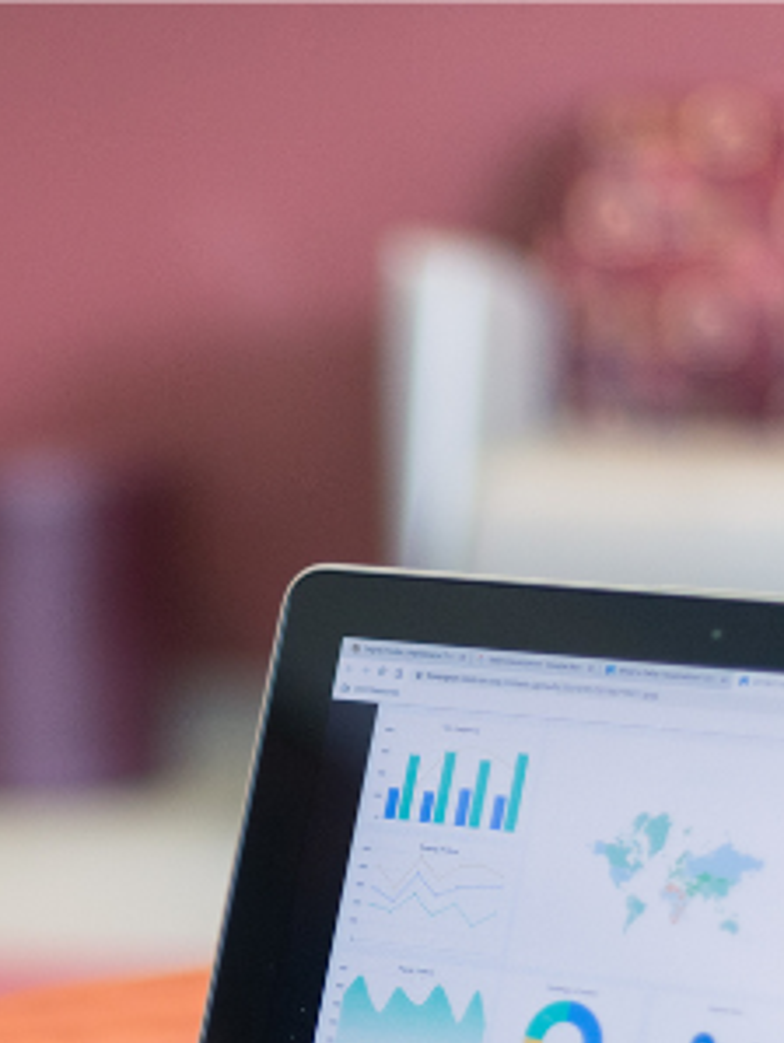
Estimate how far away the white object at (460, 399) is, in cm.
543.2
